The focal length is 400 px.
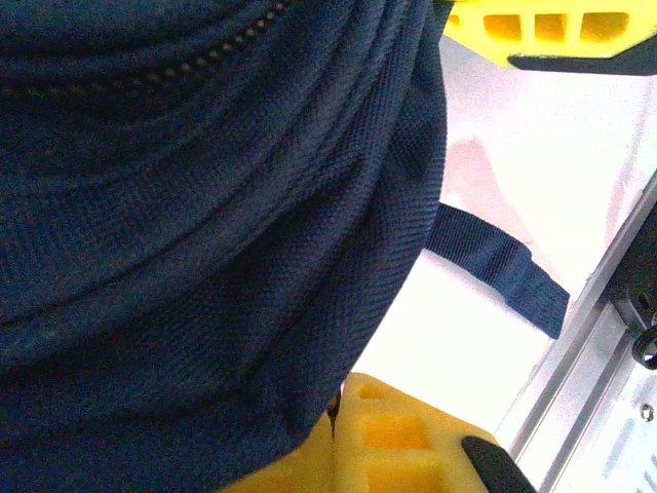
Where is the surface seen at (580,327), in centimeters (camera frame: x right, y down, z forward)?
(13.4, 4.4, 21.4)

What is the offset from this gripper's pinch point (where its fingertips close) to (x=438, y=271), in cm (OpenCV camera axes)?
(4.5, -2.3, 8.0)

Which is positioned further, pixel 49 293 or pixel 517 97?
pixel 517 97

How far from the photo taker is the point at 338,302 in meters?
0.078

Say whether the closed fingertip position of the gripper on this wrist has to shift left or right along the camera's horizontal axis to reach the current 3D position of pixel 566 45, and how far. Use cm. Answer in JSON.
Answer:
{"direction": "right", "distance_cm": 5.8}

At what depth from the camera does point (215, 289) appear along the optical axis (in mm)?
83

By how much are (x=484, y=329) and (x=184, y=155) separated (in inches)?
6.11

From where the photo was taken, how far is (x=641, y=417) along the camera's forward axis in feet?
0.753

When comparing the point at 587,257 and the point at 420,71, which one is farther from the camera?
the point at 587,257

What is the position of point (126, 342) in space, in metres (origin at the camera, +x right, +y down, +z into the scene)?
(-0.039, 0.019, 0.077)

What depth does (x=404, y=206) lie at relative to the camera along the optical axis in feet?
0.267

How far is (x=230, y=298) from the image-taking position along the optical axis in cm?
8.3

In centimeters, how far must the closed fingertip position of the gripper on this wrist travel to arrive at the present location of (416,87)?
7.4

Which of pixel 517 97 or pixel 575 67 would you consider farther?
pixel 517 97

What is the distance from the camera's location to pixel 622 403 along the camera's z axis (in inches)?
8.84

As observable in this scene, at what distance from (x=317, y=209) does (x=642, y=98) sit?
27.1 centimetres

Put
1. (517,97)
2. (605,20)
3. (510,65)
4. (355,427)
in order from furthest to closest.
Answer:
1. (517,97)
2. (510,65)
3. (605,20)
4. (355,427)

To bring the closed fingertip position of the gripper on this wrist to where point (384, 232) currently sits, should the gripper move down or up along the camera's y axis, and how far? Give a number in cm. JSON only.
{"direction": "up", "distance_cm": 3.7}

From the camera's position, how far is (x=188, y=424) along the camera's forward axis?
2.81 inches

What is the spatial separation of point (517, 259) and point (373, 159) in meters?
0.127

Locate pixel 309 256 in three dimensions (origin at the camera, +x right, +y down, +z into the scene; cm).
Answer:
(-0.4, 0.2, 8.0)

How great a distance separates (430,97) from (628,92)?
8.86 inches

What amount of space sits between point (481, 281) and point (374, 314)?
12.2 cm

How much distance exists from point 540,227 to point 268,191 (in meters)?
0.172

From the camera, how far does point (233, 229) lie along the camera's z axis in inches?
3.07

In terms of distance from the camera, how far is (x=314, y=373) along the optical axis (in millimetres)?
73

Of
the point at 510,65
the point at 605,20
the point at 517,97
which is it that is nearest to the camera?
the point at 605,20
